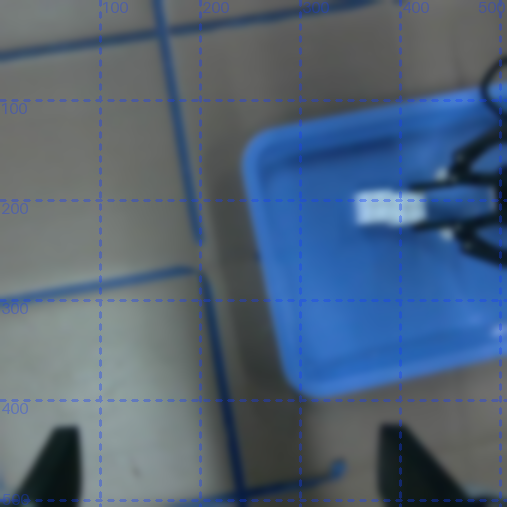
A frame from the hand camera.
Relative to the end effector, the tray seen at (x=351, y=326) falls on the right.
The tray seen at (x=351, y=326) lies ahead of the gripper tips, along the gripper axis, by 34.4 centimeters.
